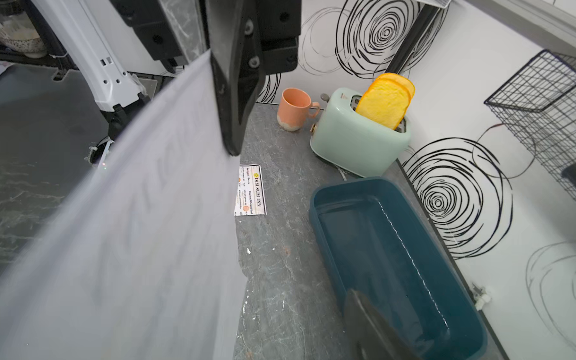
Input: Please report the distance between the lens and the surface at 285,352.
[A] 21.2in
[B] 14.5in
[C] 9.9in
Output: B
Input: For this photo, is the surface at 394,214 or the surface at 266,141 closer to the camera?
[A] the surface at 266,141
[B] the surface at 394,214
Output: B
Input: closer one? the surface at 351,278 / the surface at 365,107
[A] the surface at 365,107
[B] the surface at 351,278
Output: B
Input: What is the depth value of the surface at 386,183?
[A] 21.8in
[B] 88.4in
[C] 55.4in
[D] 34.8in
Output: A
